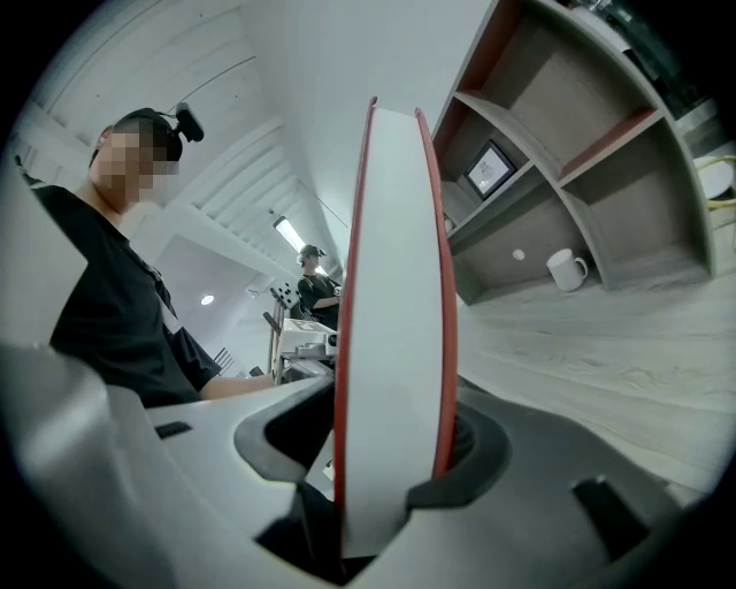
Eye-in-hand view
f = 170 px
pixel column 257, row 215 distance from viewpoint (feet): 7
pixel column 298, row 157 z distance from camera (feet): 5
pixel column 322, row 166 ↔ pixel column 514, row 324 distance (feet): 6
